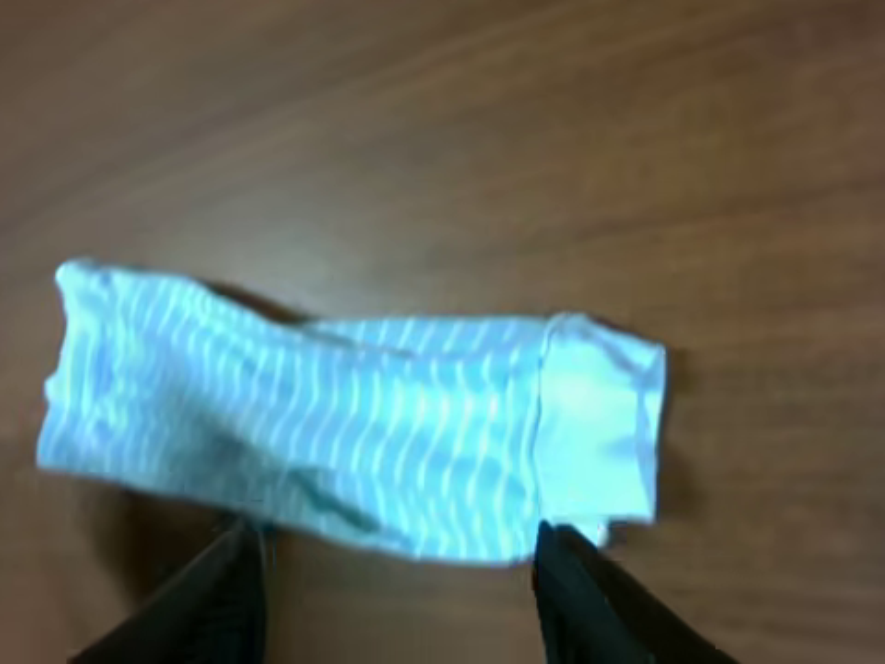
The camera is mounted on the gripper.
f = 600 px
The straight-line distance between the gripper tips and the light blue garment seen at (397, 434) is 0.153 m.
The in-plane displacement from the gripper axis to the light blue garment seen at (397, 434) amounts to 0.008 m to the left and 0.071 m down.
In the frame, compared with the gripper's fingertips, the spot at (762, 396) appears higher.
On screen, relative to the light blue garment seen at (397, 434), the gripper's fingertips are lower.
